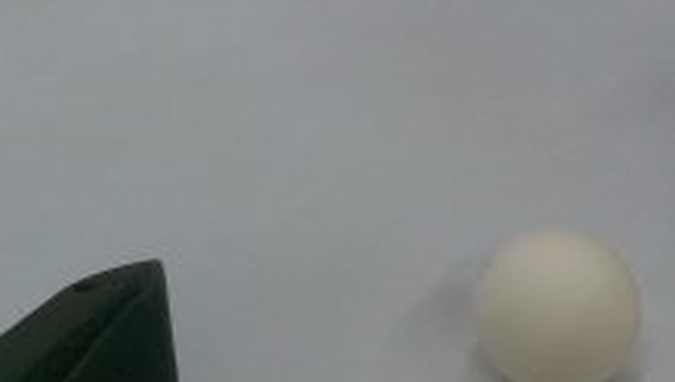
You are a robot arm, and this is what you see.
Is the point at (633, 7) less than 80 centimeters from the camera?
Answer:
yep
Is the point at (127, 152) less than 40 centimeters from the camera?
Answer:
yep
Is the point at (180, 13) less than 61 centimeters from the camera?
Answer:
yep
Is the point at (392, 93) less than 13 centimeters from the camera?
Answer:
nope
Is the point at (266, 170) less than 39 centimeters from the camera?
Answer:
yep
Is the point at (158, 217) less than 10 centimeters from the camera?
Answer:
nope
